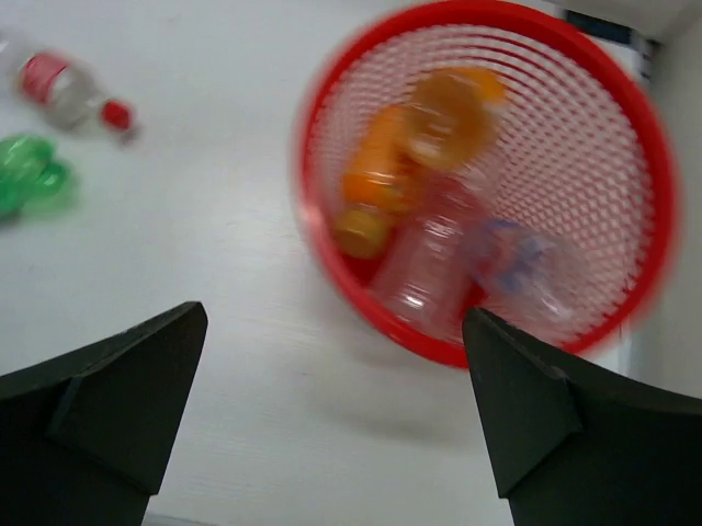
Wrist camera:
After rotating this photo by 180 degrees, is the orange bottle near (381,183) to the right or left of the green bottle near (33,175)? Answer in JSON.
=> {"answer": "left"}
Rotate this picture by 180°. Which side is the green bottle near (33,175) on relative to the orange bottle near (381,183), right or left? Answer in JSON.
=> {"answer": "right"}
